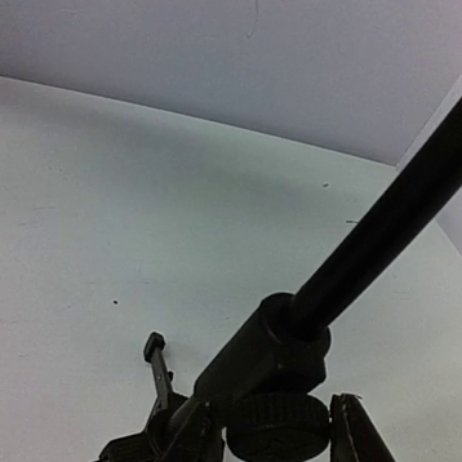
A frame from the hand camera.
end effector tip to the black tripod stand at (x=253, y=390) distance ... 0.9 cm
